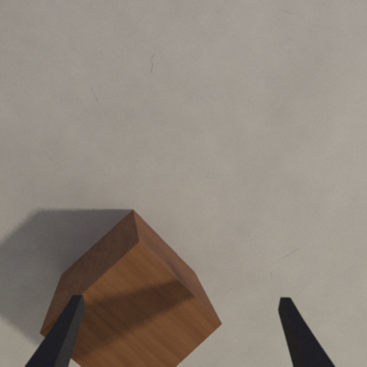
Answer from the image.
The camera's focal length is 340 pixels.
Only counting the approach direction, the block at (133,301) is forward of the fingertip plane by 1.1 cm.
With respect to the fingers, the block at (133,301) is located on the left.
